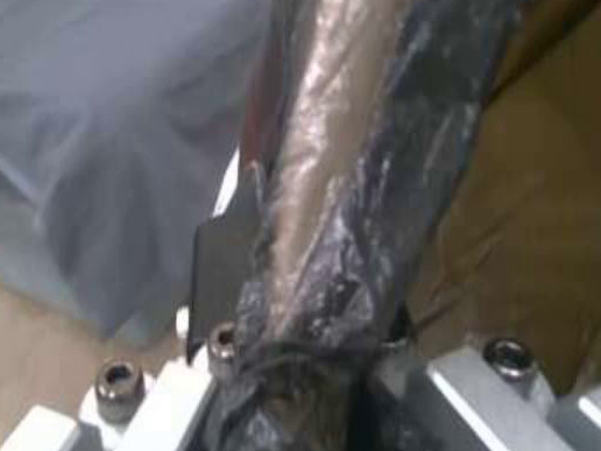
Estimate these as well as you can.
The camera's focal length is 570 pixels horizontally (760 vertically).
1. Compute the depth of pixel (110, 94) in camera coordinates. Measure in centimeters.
57.4 centimeters.
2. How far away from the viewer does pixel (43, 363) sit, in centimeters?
75.4 centimeters.
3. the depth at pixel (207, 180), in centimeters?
69.6 centimeters.
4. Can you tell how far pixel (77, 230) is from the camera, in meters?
0.566 meters.
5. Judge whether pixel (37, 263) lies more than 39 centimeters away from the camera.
Yes.
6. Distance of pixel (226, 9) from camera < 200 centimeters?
Yes.
